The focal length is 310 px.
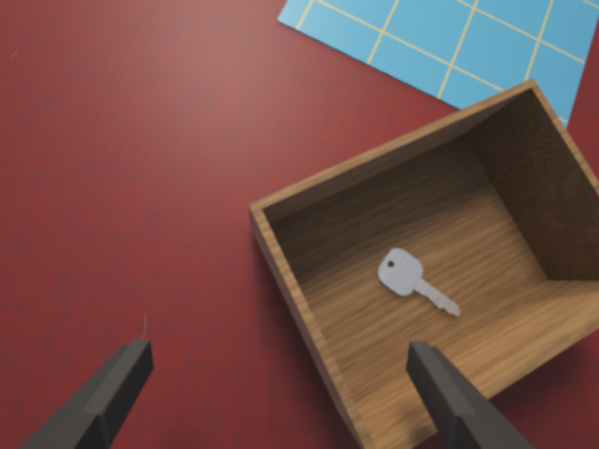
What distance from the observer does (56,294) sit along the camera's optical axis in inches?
6.09

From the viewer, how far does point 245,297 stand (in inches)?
6.66

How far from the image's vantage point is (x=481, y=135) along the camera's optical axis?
0.631 feet

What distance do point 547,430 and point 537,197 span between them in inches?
5.20

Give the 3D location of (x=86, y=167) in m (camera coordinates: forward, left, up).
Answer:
(0.168, 0.121, 0.032)

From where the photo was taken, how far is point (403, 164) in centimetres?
19.4

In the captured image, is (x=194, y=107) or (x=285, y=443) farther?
(x=194, y=107)

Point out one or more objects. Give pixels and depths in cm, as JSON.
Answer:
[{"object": "key", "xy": [411, 280], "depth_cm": 17.9}, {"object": "bin", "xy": [472, 242], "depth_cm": 19.2}]

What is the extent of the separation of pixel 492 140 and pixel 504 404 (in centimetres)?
15.2

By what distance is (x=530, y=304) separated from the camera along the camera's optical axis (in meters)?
0.175

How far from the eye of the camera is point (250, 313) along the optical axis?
16.8cm

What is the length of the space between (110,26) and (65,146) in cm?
8.1

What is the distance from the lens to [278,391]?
0.537 ft

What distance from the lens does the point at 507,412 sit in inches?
7.10

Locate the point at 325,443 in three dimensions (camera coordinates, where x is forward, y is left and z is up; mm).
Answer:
(163, -13, -115)

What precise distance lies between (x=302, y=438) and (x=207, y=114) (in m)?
0.189
